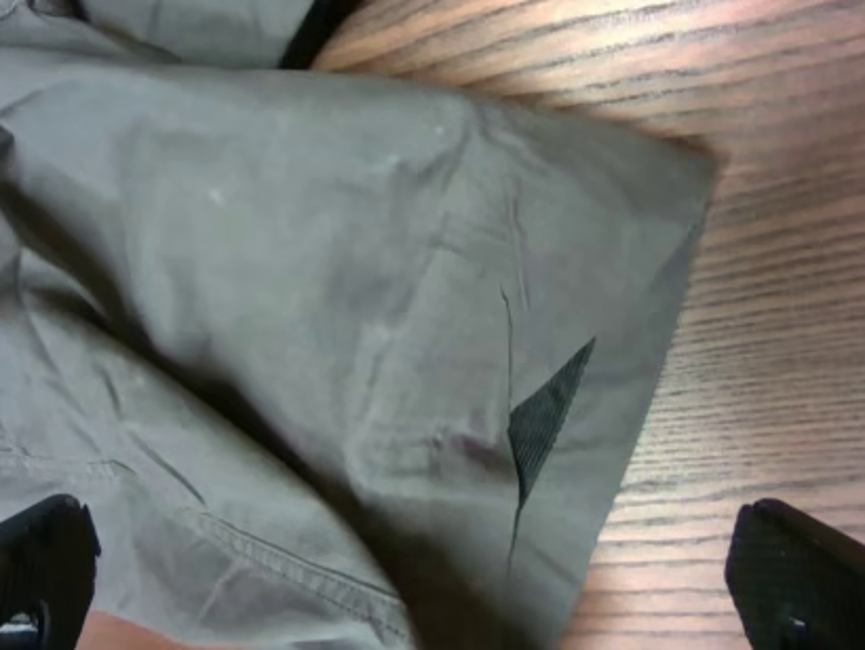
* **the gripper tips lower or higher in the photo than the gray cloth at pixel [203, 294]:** lower
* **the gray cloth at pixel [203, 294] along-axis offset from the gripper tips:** 14.8 centimetres
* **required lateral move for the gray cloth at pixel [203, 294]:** left
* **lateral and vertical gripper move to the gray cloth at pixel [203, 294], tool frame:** left 7.5 centimetres, down 3.4 centimetres
